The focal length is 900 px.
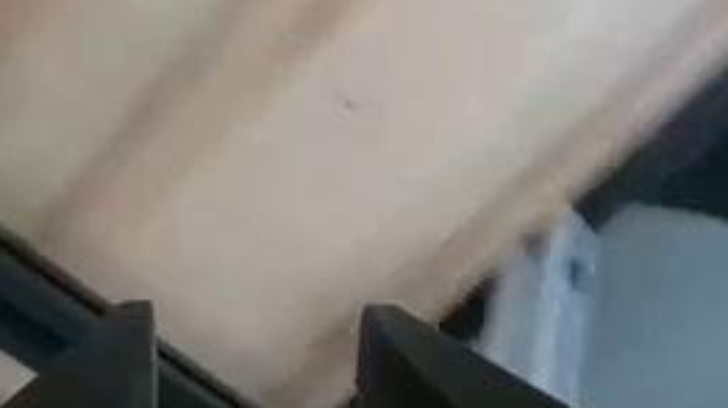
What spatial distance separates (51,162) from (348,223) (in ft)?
0.30

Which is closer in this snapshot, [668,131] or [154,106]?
[154,106]

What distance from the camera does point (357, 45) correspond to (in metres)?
0.25

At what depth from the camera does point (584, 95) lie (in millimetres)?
285

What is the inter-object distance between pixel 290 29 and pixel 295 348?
0.11 m

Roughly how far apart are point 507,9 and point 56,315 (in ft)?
0.49

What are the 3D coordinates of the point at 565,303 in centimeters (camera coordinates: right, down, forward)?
(5.6, 2.9, 27.8)

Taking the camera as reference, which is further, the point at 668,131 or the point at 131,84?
the point at 668,131

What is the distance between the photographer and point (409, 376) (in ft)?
0.29

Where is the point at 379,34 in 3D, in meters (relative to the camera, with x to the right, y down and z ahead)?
(0.003, -0.046, 0.248)

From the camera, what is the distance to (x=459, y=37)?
258 millimetres

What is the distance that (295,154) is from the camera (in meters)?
0.26

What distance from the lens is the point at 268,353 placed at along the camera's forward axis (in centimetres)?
28.8

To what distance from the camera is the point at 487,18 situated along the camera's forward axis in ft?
0.85

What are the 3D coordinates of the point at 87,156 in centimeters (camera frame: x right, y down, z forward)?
(-7.3, -1.3, 23.1)

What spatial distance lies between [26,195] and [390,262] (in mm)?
116

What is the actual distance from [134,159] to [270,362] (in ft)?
0.29

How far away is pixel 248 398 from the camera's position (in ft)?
0.96

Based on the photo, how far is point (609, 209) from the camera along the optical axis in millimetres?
309

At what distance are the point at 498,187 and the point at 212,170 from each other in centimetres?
9.2
